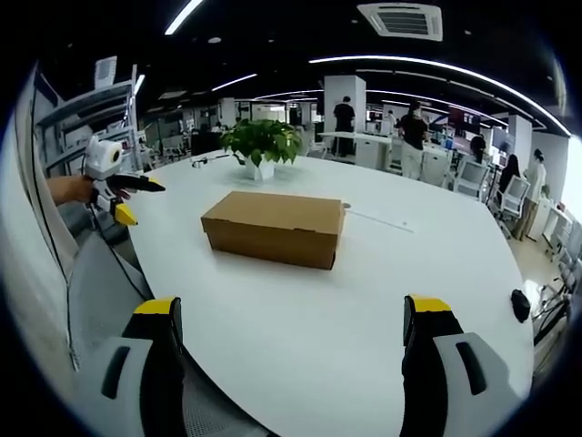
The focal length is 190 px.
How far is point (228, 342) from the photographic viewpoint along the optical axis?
9.35 inches

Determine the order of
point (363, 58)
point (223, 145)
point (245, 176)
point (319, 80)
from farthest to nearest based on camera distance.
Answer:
point (319, 80) > point (363, 58) > point (245, 176) > point (223, 145)

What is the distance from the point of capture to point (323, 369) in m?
0.201

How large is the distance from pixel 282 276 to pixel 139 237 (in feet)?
1.629

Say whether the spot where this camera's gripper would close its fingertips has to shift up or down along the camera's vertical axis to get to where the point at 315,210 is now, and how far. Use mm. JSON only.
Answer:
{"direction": "up", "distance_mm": 65}

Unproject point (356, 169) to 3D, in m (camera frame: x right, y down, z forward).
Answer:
(0.371, -0.264, 1.046)

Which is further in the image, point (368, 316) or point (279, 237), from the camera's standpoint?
point (279, 237)

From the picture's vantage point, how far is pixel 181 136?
17.154ft

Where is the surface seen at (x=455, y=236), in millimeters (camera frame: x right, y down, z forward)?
(520, 67, 444)

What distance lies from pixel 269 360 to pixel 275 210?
0.972ft

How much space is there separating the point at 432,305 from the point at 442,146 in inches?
225.91

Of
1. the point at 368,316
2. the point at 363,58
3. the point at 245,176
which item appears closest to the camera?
the point at 368,316

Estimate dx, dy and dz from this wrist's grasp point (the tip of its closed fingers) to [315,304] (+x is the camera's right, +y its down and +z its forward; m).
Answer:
(0.029, 0.100, 0.179)

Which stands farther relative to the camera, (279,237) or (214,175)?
(214,175)

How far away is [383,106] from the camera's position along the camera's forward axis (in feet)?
16.980

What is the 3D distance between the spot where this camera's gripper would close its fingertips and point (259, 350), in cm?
18.6

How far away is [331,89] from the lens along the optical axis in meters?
4.795

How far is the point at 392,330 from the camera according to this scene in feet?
0.789

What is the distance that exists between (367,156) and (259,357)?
326.8cm

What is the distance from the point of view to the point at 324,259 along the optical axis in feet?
1.214

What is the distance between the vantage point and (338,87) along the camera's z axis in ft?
15.269

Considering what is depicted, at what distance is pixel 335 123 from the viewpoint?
521.5 cm

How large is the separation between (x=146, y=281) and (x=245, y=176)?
28.97 inches

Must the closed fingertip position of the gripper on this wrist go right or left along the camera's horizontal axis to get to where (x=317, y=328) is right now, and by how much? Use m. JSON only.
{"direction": "right", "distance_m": 0.030}

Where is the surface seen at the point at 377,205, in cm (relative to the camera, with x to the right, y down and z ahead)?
(30.8, -3.6, 64.0)

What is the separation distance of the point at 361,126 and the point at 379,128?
60.4cm

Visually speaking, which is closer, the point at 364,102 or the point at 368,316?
the point at 368,316
